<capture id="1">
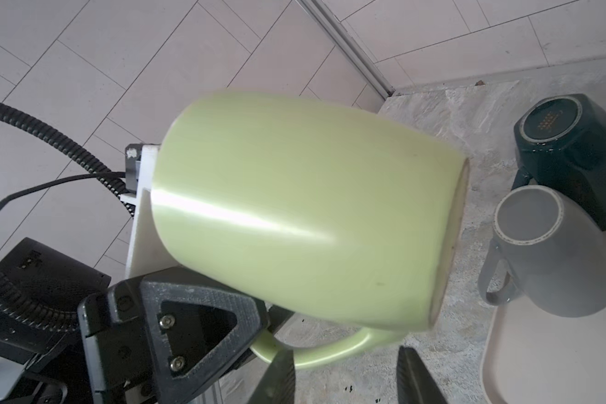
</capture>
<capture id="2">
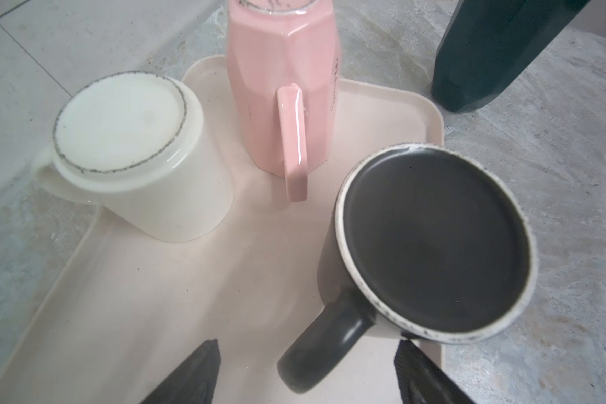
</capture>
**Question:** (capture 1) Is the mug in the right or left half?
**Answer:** right

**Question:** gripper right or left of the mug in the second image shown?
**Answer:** left

